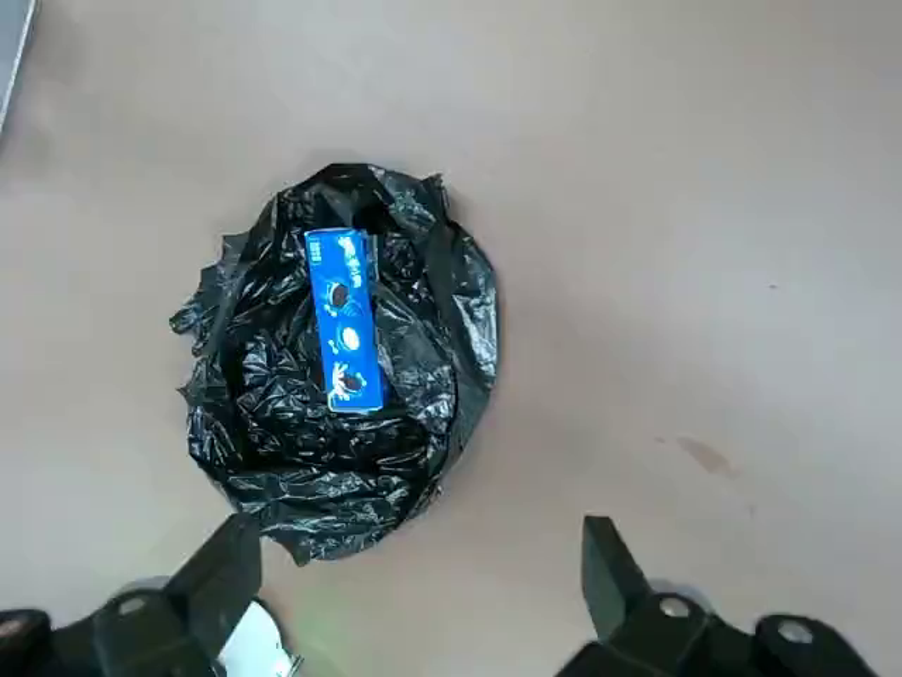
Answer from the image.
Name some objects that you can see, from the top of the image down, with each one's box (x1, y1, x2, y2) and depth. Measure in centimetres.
- black plastic bag: [171, 165, 498, 564]; 57.2 cm
- blue box: [304, 228, 385, 413]; 49.4 cm

